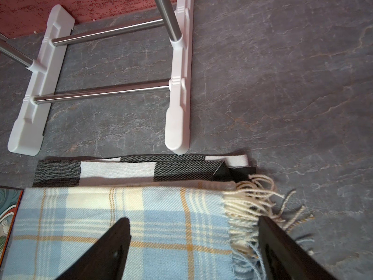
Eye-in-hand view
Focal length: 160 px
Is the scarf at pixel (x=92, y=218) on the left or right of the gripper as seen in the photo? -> left
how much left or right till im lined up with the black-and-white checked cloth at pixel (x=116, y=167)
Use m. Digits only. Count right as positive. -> -0.150
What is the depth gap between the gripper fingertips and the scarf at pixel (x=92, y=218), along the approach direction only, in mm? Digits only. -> 119
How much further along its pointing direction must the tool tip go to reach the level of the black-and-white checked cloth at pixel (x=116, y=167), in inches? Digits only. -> 7.3
